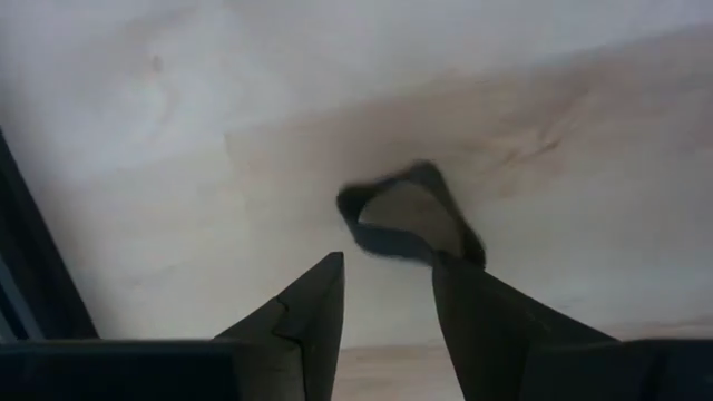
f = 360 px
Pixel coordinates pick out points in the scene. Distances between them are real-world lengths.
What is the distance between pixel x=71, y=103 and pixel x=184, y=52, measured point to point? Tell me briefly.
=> Just about 5.0 cm.
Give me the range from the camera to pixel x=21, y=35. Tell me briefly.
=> It's about 12.7 cm away.
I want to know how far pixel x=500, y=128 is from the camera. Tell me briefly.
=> Roughly 11.9 cm from the viewpoint.
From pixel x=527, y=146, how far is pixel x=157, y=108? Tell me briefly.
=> I'd say 13.0 cm.
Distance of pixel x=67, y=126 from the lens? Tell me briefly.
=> 13.5 cm or so.
